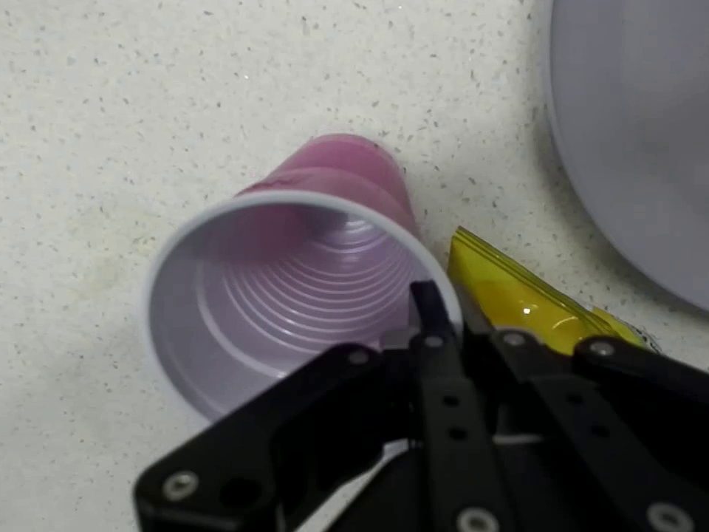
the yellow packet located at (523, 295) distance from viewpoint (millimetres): 225
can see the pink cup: YES
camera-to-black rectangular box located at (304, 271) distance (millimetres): not found
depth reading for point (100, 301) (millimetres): 302
